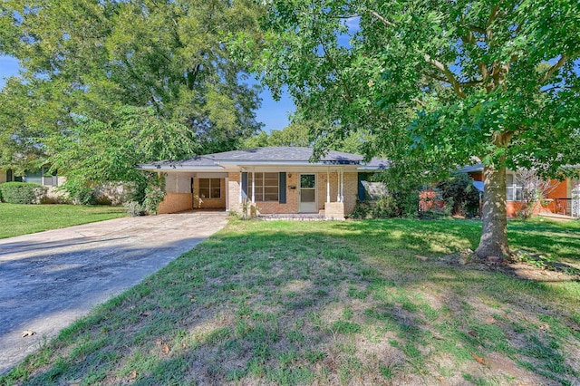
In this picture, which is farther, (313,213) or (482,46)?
(313,213)

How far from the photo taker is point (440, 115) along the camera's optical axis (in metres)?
3.08

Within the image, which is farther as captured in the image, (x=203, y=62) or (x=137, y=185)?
(x=203, y=62)

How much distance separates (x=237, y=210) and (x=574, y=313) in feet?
37.1

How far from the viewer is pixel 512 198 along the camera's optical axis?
14.3 metres

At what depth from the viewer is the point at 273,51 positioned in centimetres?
481

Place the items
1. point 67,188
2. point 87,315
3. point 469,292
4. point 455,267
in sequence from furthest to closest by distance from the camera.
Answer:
point 67,188 > point 455,267 > point 469,292 > point 87,315

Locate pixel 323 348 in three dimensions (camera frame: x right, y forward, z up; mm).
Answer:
(302, 2445, -1418)

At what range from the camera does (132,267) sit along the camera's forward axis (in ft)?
16.2

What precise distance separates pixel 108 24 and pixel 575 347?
2489cm

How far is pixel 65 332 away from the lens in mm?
2691

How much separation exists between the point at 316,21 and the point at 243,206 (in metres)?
8.38

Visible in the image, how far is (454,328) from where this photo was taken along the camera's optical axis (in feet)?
9.16

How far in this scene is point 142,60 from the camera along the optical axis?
1758cm

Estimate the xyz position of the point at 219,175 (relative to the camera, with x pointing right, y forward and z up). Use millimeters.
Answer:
(-4169, 15906, 1049)

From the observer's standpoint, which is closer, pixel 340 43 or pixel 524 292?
pixel 524 292

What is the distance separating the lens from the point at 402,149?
4371 mm

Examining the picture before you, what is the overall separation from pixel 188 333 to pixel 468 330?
9.39ft

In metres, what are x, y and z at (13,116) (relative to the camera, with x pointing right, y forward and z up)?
(-18.48, 17.89, 5.11)

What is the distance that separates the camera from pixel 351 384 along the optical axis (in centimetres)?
202

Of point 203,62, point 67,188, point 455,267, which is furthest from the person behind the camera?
point 203,62

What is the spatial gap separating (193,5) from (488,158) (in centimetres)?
2018

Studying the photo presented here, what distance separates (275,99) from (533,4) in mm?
4190
